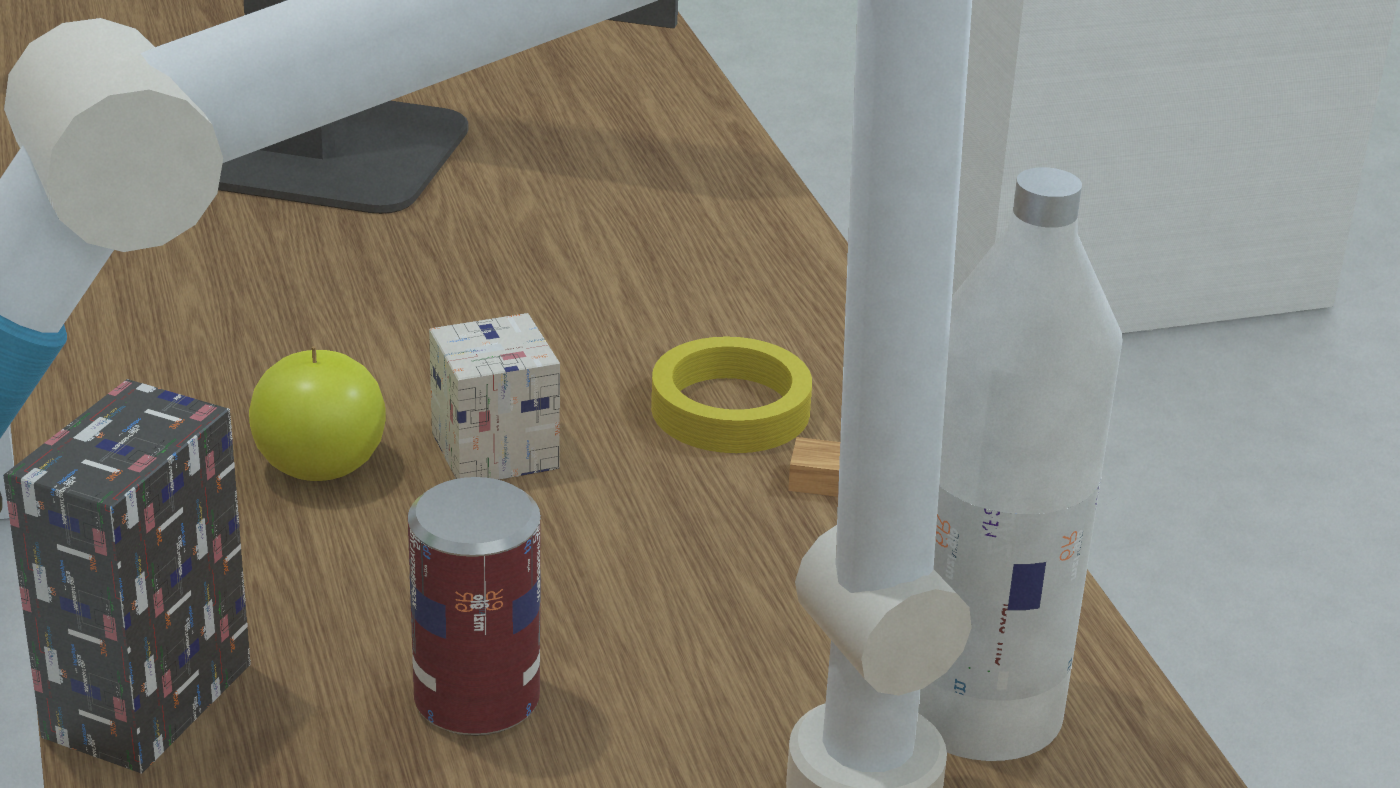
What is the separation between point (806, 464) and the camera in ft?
4.569

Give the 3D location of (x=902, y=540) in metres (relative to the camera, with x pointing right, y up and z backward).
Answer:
(0.092, -0.067, -1.061)

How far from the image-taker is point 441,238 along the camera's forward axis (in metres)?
1.657

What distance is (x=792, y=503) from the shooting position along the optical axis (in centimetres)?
139.1

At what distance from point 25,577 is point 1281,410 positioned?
2130 millimetres

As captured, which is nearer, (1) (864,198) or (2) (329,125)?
(1) (864,198)

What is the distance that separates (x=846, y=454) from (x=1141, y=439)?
6.264ft

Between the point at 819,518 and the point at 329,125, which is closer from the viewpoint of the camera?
the point at 819,518

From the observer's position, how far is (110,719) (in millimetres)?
1154

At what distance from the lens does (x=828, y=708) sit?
113.6cm

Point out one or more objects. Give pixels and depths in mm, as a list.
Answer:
- bottle [1021, 472]: 1104 mm

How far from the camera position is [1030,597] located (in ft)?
3.755

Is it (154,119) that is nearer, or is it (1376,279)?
(154,119)

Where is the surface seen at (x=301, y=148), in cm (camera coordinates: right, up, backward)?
(-29.7, 18.3, -173.4)

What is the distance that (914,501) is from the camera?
1.051 metres

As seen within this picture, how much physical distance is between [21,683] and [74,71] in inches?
68.90

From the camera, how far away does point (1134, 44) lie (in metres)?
2.879

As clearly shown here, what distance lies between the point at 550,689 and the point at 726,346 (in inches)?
13.26
